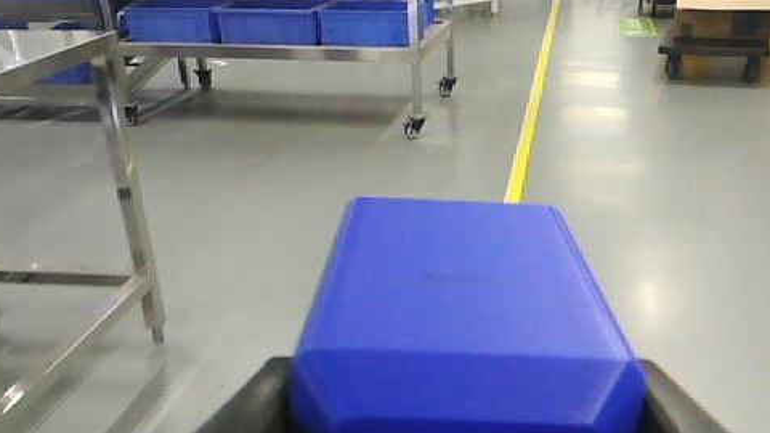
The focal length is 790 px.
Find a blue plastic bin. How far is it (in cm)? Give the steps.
Position in the image: (467, 376)
Edge pixels: (292, 413), (639, 413)
Size in the image = 639 - 292 = 347 px
Real size ~ 4.4 cm
Distance = focal length * real size / size in the image = 790 * 4.4 / 347 = 10.0 cm
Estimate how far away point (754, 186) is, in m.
2.946
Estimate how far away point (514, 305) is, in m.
0.116
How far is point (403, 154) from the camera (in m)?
3.361
